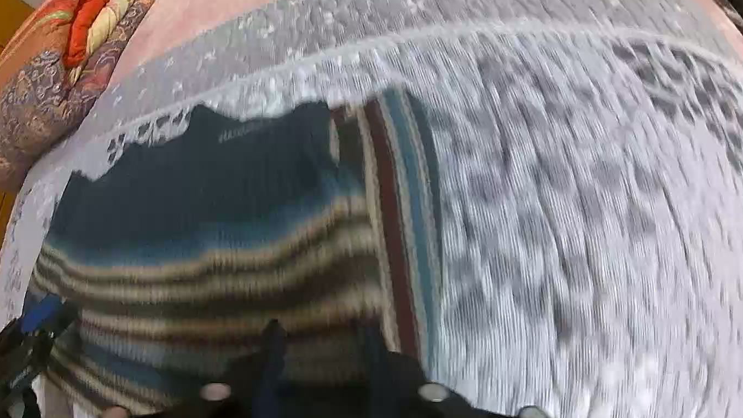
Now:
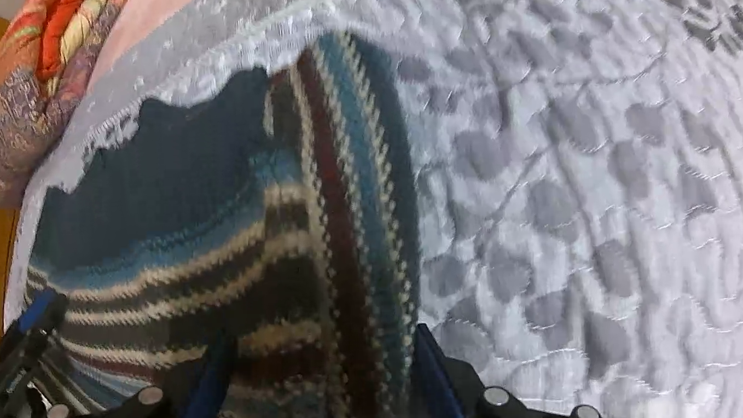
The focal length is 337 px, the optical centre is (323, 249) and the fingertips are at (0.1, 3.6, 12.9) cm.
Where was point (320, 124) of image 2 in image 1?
[382, 158]
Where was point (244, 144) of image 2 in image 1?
[309, 162]
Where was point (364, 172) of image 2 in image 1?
[414, 195]
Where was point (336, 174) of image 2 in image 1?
[392, 194]
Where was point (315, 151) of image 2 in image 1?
[377, 177]
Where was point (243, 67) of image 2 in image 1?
[299, 95]
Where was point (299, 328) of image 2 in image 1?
[362, 308]
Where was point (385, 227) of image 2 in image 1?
[428, 235]
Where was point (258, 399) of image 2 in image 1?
[318, 371]
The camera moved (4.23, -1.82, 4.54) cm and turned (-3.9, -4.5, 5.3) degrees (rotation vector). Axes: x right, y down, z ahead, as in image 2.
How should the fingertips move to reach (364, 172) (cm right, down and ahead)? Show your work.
In image 1: (414, 195)
Lens distortion: small
With the camera's turn undone = (414, 195) rotated by (3.9, 4.5, -5.3) degrees = (438, 160)
Disparity in x = 438 - 364 = 74 px
Pixels from centre = 438 - 323 = 115 px
Depth = (focal length * move right - pixels from centre * move ahead) / disparity = (337 * 4.23 - 115 * 4.54) / 74 = (1425.51 - 522.1) / 74 = 903.41 / 74 = 12.2 cm
Right of the camera = (x - centre x) * depth / focal length = (364 - 323) * 12.2 / 337 = 1.5 cm
Down from the camera = (y - centre y) * depth / focal length = (172 - 249) * 12.2 / 337 = -2.8 cm
From the fingertips = (right, down, depth) - fingertips = (1.5, -2.8, 12.2) - (0.1, 3.6, 12.9) = (1.4, -6.4, -0.7) cm
Between the fingers? no
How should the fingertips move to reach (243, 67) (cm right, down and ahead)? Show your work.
In image 1: (299, 95)
Lens distortion: too large to triangulate
Depth by eye ≈ 21.8 cm
Right of the camera ≈ -5.9 cm
Down from the camera ≈ -13.5 cm
From the fingertips = (right, down, depth) - fingertips = (-5.9, -13.5, 21.8) - (0.1, 3.6, 12.9) = (-6.0, -17.1, 8.9) cm
Between the fingers? no
